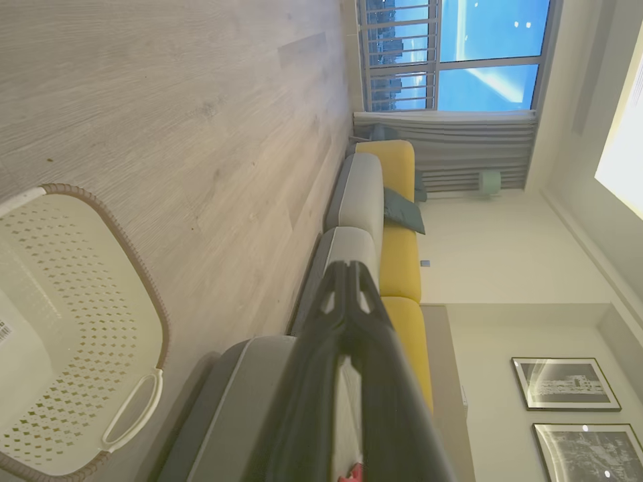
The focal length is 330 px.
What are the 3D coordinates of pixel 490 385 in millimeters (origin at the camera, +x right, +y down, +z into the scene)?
(1295, 1114, 2398)

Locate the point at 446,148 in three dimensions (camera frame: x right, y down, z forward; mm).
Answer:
(1498, -1124, 3764)

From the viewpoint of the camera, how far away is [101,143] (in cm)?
60.0

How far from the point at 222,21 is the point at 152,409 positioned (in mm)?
1044

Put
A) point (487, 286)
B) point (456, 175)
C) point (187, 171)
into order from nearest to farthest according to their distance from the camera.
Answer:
point (187, 171)
point (487, 286)
point (456, 175)

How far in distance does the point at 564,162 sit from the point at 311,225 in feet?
10.692

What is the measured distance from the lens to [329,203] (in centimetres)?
245.8

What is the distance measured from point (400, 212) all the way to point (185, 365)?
2.553 m

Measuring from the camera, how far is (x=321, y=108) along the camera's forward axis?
230.6cm

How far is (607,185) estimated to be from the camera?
2.651m

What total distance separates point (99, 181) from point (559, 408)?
2.931m

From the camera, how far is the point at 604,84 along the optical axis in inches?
106.22

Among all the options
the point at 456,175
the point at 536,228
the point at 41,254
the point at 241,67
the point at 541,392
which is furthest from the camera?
the point at 456,175

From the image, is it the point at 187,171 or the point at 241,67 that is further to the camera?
the point at 241,67

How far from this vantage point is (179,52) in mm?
797

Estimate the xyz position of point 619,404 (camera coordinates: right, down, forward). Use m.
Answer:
(2.142, 1.196, 2.098)

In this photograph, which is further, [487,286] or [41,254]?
[487,286]

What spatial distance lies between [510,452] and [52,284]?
102.38 inches

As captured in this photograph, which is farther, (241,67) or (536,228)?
(536,228)

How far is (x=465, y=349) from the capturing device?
2.671m

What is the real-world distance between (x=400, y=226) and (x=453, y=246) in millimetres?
678

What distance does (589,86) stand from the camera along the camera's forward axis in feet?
9.545

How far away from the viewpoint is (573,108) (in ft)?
10.258
